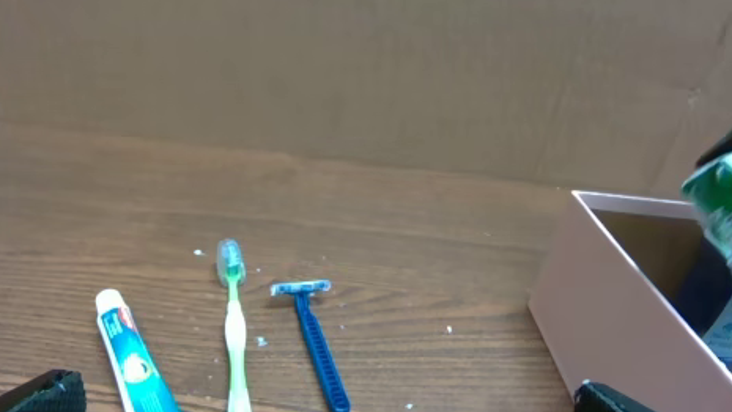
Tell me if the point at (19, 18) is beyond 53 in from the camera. no
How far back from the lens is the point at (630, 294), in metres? 0.284 m
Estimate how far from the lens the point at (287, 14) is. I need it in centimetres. 54.4 cm
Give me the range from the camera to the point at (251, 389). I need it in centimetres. 29.9 cm
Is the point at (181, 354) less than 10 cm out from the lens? no
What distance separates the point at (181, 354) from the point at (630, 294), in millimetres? 264 mm
